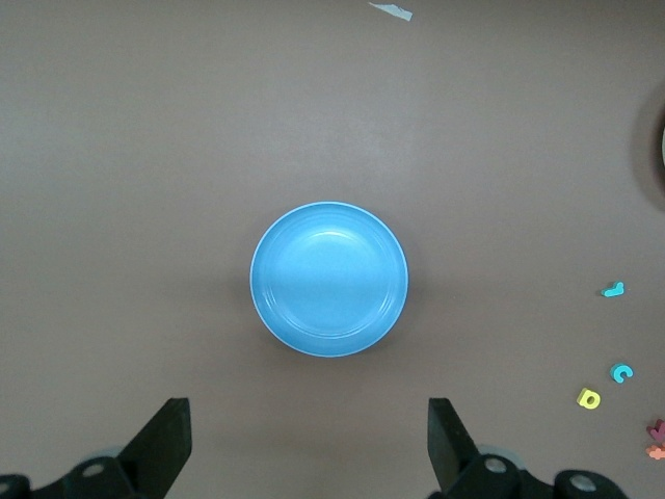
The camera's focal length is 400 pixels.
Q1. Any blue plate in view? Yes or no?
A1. Yes.

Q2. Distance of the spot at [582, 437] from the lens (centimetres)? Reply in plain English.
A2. About 55.0 cm.

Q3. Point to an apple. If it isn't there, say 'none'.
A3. none

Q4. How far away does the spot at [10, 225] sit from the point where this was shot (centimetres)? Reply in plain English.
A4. That's 52.2 cm.

